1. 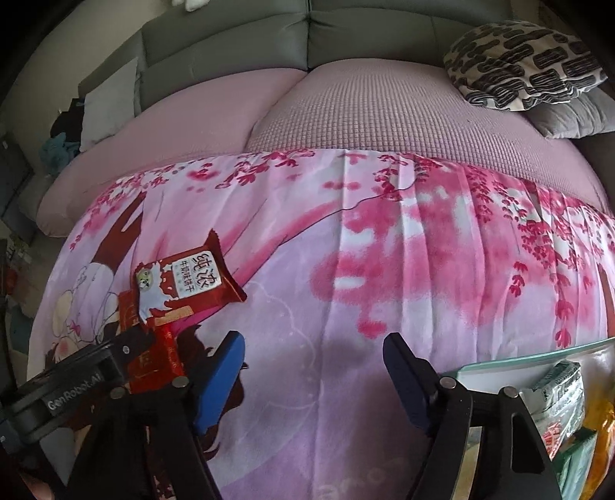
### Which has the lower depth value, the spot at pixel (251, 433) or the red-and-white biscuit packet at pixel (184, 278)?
spot at pixel (251, 433)

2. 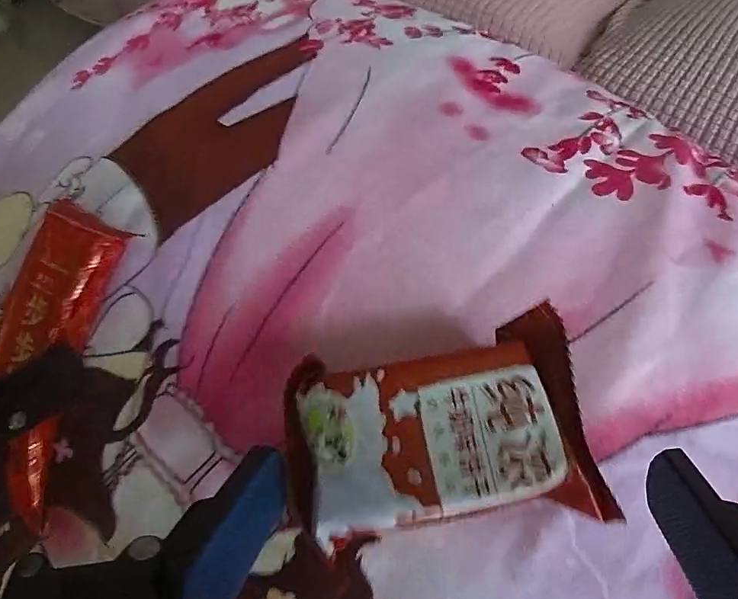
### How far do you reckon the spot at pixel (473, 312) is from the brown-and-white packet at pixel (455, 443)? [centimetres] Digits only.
4.7

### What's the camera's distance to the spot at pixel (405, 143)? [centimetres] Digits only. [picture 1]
23.1

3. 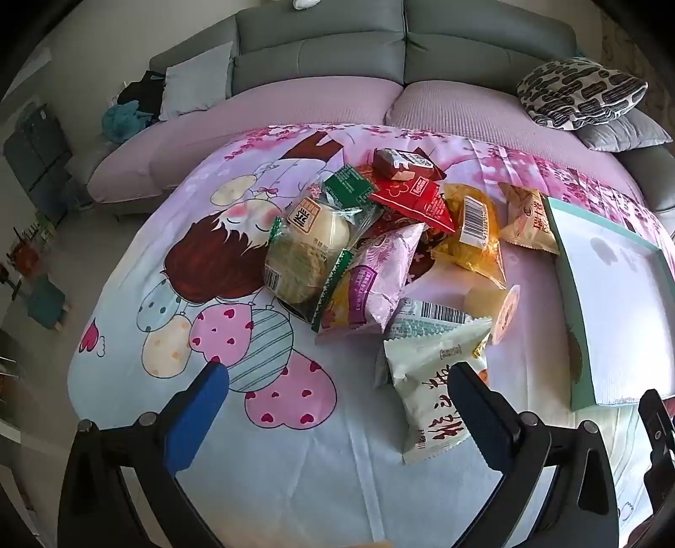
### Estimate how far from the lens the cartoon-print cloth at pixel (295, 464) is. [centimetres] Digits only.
14.4

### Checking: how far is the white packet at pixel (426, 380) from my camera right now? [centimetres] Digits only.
13.3

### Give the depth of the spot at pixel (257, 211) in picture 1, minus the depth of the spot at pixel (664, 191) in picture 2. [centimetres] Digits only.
4.4

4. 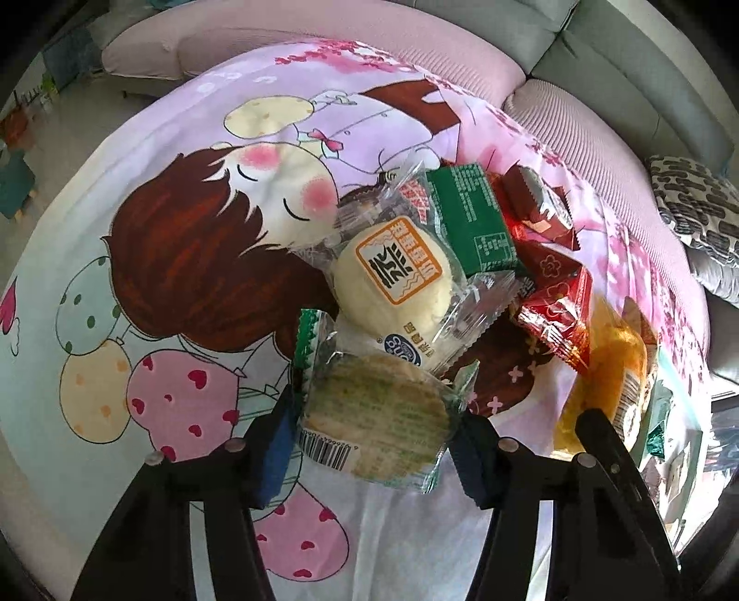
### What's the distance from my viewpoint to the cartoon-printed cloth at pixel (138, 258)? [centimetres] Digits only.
11.8

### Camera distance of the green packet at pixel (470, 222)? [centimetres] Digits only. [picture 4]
14.2

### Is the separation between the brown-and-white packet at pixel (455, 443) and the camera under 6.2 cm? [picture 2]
nope

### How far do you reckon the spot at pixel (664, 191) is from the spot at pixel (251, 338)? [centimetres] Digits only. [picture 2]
15.7

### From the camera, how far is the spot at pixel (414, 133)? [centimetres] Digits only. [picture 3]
36.9

